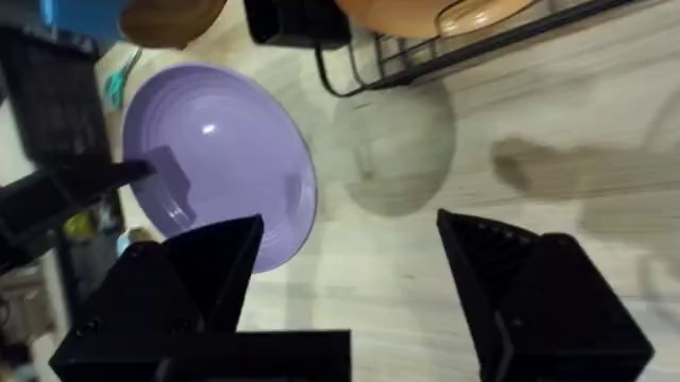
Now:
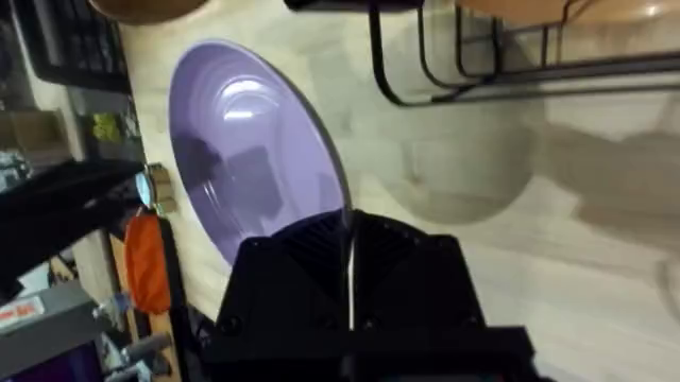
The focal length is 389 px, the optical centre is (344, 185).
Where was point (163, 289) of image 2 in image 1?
hidden
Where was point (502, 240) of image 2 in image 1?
[439, 203]
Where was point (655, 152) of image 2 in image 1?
[521, 105]
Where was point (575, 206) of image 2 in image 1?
[482, 159]
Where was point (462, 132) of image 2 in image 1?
[395, 126]
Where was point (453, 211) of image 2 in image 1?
[400, 191]
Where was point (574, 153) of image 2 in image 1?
[472, 120]
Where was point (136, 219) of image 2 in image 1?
hidden
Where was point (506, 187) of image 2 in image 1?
[433, 159]
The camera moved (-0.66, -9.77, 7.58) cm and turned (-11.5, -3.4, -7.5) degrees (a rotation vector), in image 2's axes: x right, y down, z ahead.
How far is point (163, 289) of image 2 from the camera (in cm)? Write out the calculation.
Match in image 1: hidden, so can't triangulate
Depth by eye ≈ 92.0 cm
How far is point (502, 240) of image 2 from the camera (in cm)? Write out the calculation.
Match in image 1: (439, 203)
Lens distortion: small
With the camera's turn undone = (439, 203) rotated by (11.5, 3.4, 7.5) degrees = (467, 138)
Parallax in y = 138 - 240 = -102 px
Pixels from centre = 138 - 185 = -47 px
Depth = (focal length × move down - pixels from centre × move ahead) / parallax = (389 × (-9.77) - (-47) × 7.58) / (-102) = (-3800.53 - (-356.26)) / (-102) = -3444.27 / (-102) = 33.8 cm
